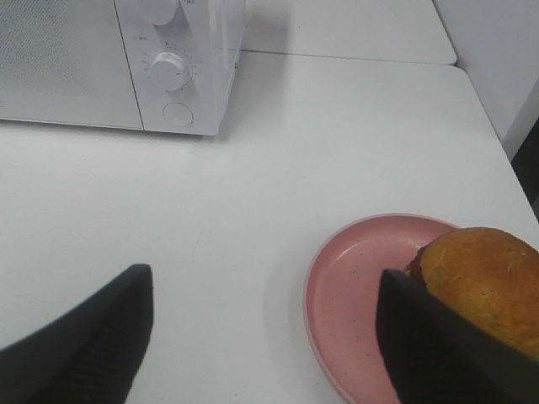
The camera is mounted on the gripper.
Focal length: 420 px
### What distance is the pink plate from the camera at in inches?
15.8 inches.

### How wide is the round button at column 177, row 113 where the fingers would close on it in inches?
The round button at column 177, row 113: about 1.4 inches.

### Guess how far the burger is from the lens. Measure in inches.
12.1 inches or so.

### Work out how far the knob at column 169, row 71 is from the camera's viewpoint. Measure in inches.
Looks like 17.5 inches.

